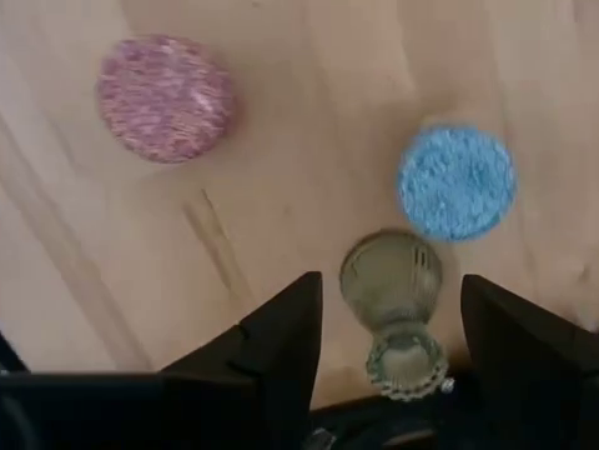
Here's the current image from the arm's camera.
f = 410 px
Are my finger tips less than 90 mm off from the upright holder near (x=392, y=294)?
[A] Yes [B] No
[B]
